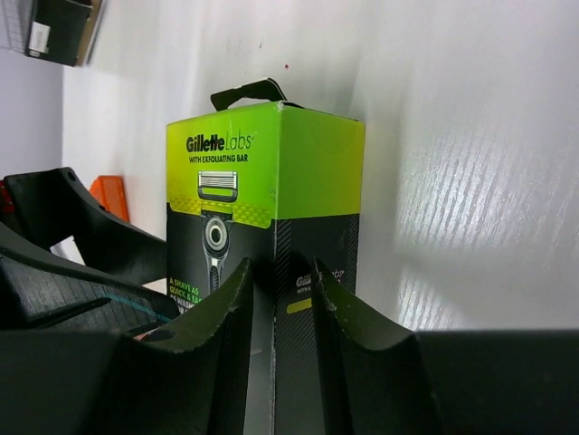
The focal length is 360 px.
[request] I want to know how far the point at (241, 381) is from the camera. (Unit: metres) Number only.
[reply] 0.092
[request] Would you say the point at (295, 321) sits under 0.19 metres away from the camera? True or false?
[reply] true
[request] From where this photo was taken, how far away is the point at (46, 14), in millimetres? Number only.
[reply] 401
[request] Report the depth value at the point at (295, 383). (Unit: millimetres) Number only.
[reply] 153
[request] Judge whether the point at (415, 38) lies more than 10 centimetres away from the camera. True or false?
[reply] true
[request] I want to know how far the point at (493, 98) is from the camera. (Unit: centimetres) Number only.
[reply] 12.6
